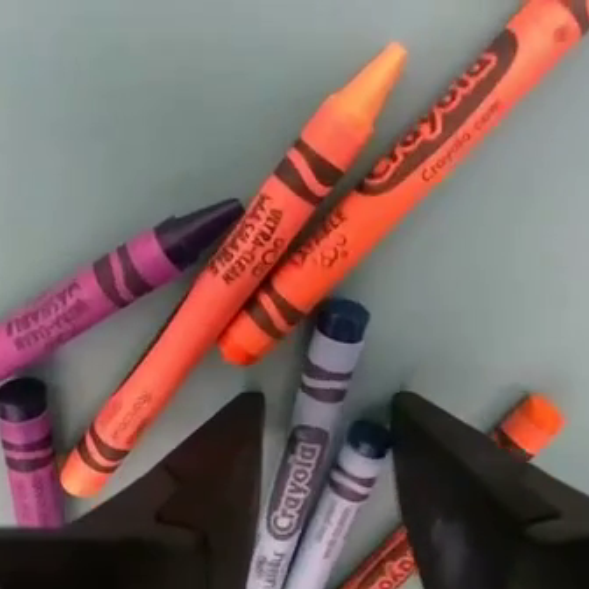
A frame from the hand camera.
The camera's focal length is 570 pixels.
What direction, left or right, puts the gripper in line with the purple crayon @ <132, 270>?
left

